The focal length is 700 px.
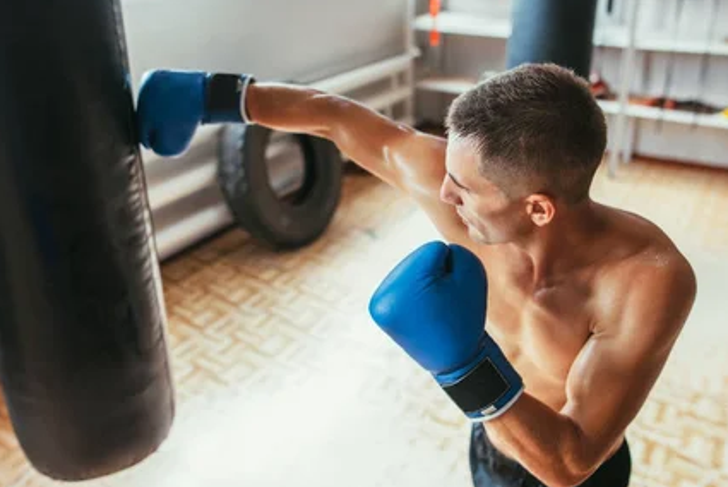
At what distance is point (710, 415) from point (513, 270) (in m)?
1.47

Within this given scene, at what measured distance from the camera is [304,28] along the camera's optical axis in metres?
3.97

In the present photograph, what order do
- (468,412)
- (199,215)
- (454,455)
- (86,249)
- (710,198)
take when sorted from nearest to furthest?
(468,412) → (86,249) → (454,455) → (199,215) → (710,198)

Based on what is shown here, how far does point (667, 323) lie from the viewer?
3.64 feet

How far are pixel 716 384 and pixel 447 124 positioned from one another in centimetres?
191

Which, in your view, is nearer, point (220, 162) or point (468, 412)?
point (468, 412)

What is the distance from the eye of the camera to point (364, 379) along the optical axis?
8.51 ft

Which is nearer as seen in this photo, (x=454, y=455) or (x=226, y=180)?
(x=454, y=455)

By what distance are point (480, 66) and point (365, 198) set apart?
5.33 ft

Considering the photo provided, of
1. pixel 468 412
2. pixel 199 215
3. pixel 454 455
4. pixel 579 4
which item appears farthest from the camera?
pixel 199 215

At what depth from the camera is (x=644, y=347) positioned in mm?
1100

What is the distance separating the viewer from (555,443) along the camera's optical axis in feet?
3.38

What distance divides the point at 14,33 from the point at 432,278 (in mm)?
760

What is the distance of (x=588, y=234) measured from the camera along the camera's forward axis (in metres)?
1.25

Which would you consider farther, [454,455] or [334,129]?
[454,455]

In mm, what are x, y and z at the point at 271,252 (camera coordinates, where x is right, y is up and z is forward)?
(-468, -47, 3509)

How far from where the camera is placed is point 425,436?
7.60ft

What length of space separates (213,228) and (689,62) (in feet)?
10.1

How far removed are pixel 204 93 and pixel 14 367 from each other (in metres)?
0.69

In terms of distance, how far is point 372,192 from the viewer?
168 inches

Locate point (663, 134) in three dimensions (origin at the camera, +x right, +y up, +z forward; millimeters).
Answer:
(1978, 721, 4690)

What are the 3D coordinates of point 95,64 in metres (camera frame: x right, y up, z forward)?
(-0.47, 0.31, 1.18)

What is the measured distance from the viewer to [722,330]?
2890 millimetres
